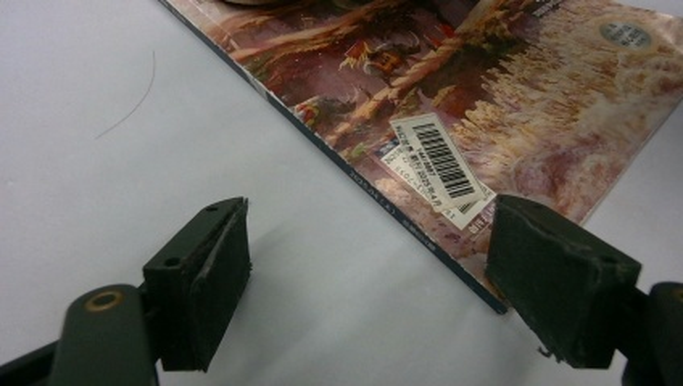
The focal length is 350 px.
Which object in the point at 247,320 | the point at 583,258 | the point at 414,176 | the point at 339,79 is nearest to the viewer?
the point at 583,258

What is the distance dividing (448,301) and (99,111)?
0.472 feet

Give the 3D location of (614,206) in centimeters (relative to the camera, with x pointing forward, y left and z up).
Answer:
(12.5, -9.9, -0.5)

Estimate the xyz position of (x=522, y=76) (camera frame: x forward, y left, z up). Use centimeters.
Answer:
(15.1, -7.9, 5.1)

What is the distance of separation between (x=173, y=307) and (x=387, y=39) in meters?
0.14

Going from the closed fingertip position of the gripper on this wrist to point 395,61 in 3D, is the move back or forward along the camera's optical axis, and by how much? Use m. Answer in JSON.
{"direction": "forward", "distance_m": 0.037}

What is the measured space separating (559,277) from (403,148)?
69 mm

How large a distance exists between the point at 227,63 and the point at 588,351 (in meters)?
0.15

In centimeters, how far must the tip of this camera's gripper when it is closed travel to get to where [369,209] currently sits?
0.5

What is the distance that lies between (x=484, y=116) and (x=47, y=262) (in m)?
0.15

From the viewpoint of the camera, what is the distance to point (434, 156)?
0.12m

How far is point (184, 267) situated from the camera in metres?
0.06

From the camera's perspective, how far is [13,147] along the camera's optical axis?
122mm

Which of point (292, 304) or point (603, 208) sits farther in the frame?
point (603, 208)

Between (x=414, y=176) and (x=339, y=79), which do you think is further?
(x=339, y=79)

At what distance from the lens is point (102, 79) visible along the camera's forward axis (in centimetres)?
14.3

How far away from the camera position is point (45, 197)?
11.3cm

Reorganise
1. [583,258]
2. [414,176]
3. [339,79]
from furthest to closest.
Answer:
[339,79] → [414,176] → [583,258]

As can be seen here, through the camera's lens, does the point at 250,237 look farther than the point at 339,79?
No

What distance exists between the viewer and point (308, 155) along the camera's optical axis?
0.424 ft

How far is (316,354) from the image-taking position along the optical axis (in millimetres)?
94

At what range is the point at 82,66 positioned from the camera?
0.15m

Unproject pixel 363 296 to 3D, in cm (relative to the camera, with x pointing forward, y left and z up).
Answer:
(10.3, -0.6, -3.0)

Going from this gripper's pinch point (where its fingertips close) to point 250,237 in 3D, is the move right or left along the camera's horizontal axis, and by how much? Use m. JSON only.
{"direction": "left", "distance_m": 0.038}

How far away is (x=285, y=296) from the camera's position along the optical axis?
0.10 meters

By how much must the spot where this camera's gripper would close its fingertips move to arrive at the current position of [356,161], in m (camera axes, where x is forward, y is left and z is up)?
(0.007, 0.004, 0.018)

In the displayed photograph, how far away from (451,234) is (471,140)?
4.0 cm
